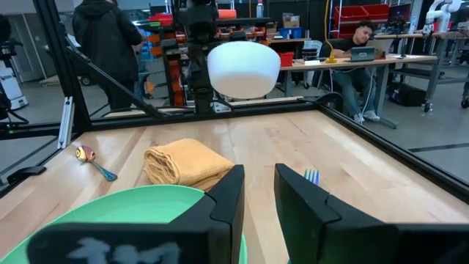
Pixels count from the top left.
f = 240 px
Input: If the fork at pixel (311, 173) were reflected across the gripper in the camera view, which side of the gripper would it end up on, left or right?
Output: left
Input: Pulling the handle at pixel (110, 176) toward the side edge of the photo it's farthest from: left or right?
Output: right
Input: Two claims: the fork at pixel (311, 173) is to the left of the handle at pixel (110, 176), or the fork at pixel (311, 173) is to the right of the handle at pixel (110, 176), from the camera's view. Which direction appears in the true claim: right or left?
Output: right
